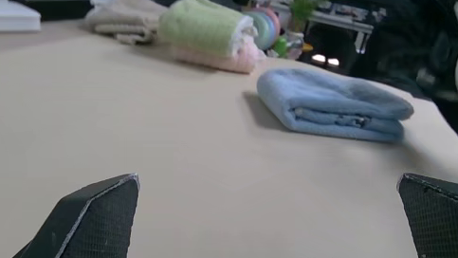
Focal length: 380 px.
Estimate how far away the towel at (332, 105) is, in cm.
44.2
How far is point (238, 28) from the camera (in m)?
0.547
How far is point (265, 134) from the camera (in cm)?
38.3
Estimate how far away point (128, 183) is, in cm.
9.6
